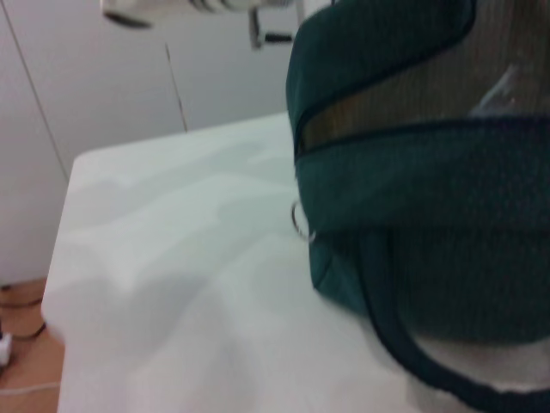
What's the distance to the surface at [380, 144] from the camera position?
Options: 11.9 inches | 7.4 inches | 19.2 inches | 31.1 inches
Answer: 11.9 inches
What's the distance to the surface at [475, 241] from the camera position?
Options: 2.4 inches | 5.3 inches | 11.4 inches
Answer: 11.4 inches
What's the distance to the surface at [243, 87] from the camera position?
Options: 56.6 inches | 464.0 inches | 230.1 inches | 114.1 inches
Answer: 56.6 inches
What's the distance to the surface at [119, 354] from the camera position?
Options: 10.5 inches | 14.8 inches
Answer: 14.8 inches
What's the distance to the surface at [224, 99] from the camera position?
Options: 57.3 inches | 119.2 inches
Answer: 57.3 inches
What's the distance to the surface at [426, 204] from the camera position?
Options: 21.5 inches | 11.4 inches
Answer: 11.4 inches
